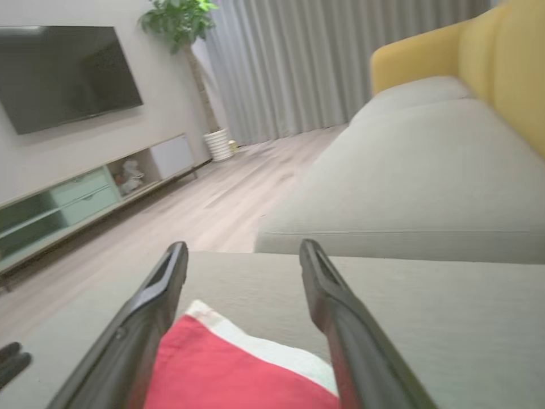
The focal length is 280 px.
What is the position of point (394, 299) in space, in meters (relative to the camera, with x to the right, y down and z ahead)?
(0.121, 0.095, 0.286)

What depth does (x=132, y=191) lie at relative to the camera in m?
2.474

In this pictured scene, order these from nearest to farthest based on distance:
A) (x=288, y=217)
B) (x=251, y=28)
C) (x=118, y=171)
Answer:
(x=288, y=217), (x=118, y=171), (x=251, y=28)

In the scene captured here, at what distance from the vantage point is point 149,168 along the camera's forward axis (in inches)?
100.71

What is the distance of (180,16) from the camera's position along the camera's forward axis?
2.963 meters

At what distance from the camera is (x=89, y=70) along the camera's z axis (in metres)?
2.318

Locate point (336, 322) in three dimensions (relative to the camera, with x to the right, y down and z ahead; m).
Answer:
(0.017, 0.032, 0.075)

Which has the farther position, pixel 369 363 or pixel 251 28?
pixel 251 28

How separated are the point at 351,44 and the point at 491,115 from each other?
9.124ft

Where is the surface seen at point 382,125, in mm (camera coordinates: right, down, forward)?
(399, -288, 1100)

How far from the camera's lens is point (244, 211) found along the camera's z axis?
1.723 m

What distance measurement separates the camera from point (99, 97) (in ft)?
7.797

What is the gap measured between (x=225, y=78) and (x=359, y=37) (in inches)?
68.70

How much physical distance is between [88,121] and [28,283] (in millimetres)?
1454

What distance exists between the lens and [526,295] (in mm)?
257

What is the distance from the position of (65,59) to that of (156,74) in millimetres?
1010

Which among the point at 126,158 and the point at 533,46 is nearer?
the point at 533,46

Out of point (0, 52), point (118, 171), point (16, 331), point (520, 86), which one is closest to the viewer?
point (520, 86)

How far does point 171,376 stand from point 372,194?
1.637ft

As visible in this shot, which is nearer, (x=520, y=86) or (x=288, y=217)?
(x=288, y=217)

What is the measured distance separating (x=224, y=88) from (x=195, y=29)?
3.456ft

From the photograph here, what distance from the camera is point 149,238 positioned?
5.613ft

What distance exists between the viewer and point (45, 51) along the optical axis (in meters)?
2.018
